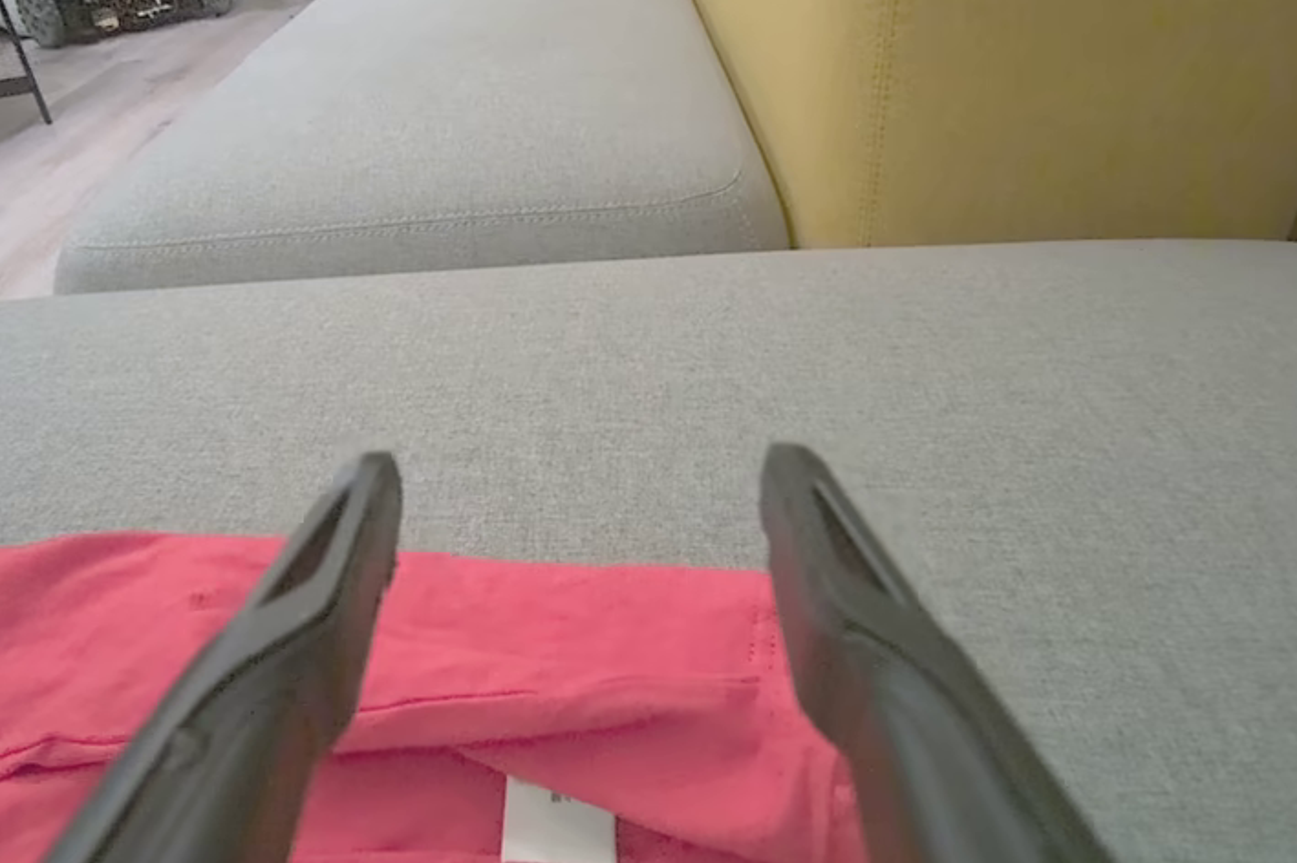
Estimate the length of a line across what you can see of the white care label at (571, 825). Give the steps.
Real span ~ 2.6 cm
Edge pixels: (504, 819), (615, 830)
Apparent span = sqrt((615 - 504)**2 + (830 - 819)**2) = 112 px
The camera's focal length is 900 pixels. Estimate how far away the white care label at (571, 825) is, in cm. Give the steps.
Depth = focal length * real span / apparent span = 900 * 2.6 / 112 = 20.9 cm
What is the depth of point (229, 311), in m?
0.46
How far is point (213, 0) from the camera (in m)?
3.12
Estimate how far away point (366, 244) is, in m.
0.65
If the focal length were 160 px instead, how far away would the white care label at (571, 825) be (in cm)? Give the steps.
Depth = focal length * real span / apparent span = 160 * 2.6 / 112 = 3.7 cm
